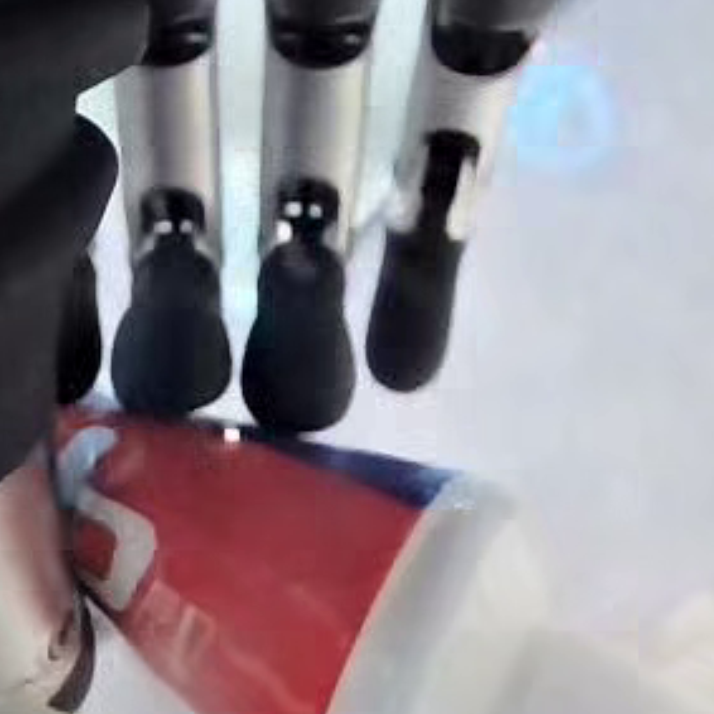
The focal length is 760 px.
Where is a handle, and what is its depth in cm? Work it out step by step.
Location: (172, 349)
Edges: (119, 324), (223, 324)
Size in the image = 223 - 119 = 104 px
Actual size ≈ 1.7 cm
Distance from the camera = focal length × actual size / size in the image = 760 × 1.7 / 104 = 12.4 cm
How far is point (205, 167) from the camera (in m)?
0.128
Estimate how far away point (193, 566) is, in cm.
8.9
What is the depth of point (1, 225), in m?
0.062
